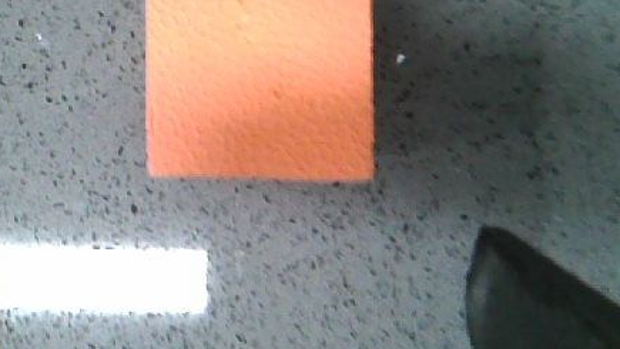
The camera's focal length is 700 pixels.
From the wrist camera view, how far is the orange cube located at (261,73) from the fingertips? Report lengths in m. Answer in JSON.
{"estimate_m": 0.080}

